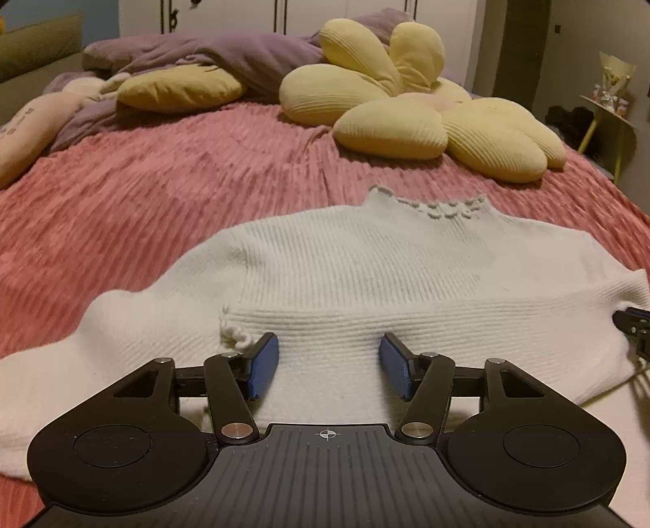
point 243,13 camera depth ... 141.0 centimetres
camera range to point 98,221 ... 25.4 centimetres
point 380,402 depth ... 13.1 centimetres
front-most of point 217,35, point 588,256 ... point 588,256
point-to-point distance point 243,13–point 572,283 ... 215.1 centimetres
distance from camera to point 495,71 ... 279.1 centimetres
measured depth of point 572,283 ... 20.2 centimetres
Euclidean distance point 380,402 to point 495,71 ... 417.9 centimetres
